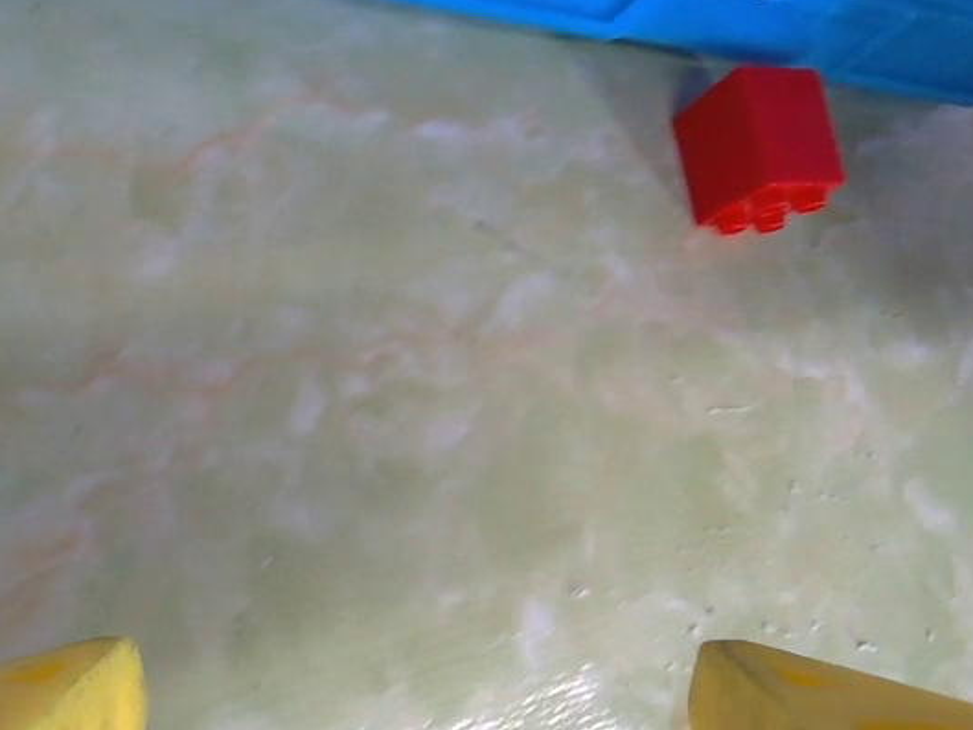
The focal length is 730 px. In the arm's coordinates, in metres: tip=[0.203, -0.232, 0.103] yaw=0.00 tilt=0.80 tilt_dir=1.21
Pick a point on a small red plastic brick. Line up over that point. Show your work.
Small red plastic brick: at (758, 140)
Going straight down, the gripper lands at: (293, 602)
Gap right in the picture ≈ 0.124 m
Gap up in the picture ≈ 0.132 m
Picture right, in the arm's axes = (cos(yaw), sin(yaw)) = (cos(0.00), sin(0.00)) = (1.000, 0.000)
Picture up, in the arm's axes = (-sin(yaw), cos(yaw)) = (0.000, 1.000)
Move = gap right · picture right + gap up · picture up = 0.124 · (1.000, 0.000) + 0.132 · (0.000, 1.000) = (0.124, 0.132) m
New position = tip + move = (0.203, -0.232) + (0.124, 0.132) = (0.327, -0.100) m
Length of the move = √(0.124² + 0.132²) = 0.181 m
Lined up before the move (within 0.02 m)? 0.181 ≥ 0.02, so no
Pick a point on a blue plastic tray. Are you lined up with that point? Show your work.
Blue plastic tray: at (883, 28)
Going straight down, the gripper lands at: (293, 602)
Gap right in the picture ≈ 0.157 m
Gap up in the picture ≈ 0.166 m
Picture right, in the arm's axes = (cos(yaw), sin(yaw)) = (cos(0.00), sin(0.00)) = (1.000, 0.000)
Picture up, in the arm's axes = (-sin(yaw), cos(yaw)) = (0.000, 1.000)
Move = gap right · picture right + gap up · picture up = 0.157 · (1.000, 0.000) + 0.166 · (0.000, 1.000) = (0.157, 0.166) m
New position = tip + move = (0.203, -0.232) + (0.157, 0.166) = (0.360, -0.066) m
Length of the move = √(0.157² + 0.166²) = 0.228 m
Lined up (within 0.02 m)? 0.228 ≥ 0.02, so no
